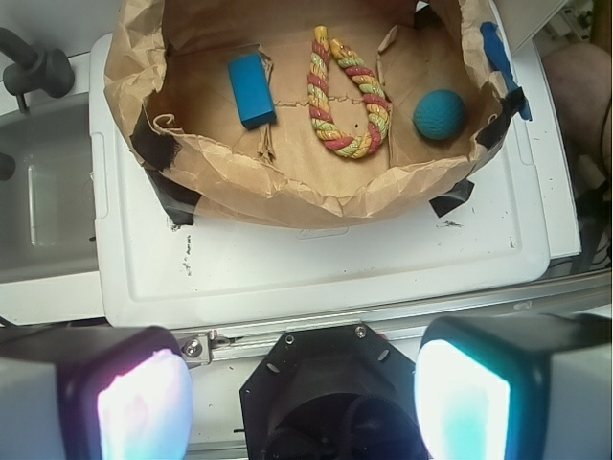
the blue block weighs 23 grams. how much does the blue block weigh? 23 grams
Judging by depth only, is the crumpled brown paper basket at pixel column 287, row 187 nearer to the viewer than pixel column 33, row 180? Yep
If you stretched a string from the crumpled brown paper basket at pixel column 287, row 187 straight to pixel column 200, row 28, how long would it be? (in cm) Tell me briefly. I'd say 21.9 cm.
Depth to the flat bright-blue rectangular block at pixel column 251, row 89, please. (in cm) Tell me briefly. Approximately 26.7 cm.
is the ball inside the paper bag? yes, it is
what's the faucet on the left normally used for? it's for running water into the sink.
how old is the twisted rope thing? can't tell its age from a photo.
